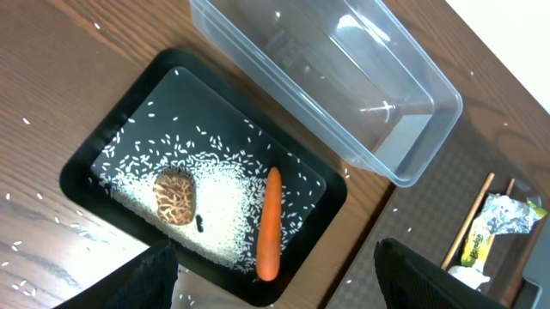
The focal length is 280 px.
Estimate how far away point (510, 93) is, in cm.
47.8
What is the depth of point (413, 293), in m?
0.072
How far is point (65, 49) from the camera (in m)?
0.292
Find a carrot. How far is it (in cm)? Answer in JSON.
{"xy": [268, 256], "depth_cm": 34.1}
